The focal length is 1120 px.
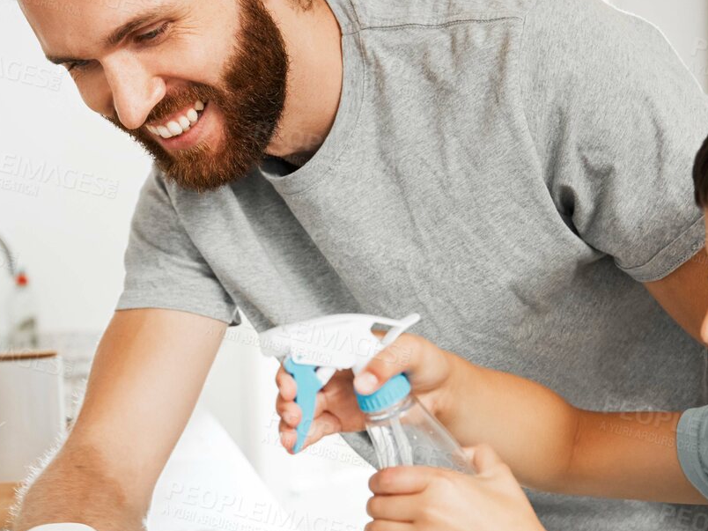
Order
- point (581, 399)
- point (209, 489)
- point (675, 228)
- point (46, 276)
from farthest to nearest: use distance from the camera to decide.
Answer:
1. point (46, 276)
2. point (209, 489)
3. point (581, 399)
4. point (675, 228)

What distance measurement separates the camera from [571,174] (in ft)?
3.28

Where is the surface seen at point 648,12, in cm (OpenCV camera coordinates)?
(83, -71, 326)

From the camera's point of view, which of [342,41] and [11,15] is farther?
[11,15]

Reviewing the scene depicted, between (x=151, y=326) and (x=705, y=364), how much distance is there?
0.57 m

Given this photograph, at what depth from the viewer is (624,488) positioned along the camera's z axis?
39.4 inches

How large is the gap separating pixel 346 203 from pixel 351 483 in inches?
75.5

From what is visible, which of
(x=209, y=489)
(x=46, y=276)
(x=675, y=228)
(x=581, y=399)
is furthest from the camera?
(x=46, y=276)

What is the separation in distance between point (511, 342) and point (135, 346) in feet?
1.26

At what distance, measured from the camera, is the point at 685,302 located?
38.9 inches

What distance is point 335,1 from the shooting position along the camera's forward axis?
45.1 inches

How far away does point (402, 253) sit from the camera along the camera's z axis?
1098mm

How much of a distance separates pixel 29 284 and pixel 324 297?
1847mm

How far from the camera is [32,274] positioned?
2875 millimetres

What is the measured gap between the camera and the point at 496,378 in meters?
1.00

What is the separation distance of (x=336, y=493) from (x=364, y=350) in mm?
2234

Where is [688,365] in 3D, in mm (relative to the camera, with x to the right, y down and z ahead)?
(339, 102, 1146)

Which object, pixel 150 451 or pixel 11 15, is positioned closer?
pixel 150 451

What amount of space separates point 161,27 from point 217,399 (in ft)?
6.57

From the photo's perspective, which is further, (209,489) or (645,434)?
(209,489)

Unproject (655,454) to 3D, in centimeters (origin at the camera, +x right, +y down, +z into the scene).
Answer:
(26, 16, 97)

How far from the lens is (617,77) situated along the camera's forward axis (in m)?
0.98

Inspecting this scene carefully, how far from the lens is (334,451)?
293 centimetres
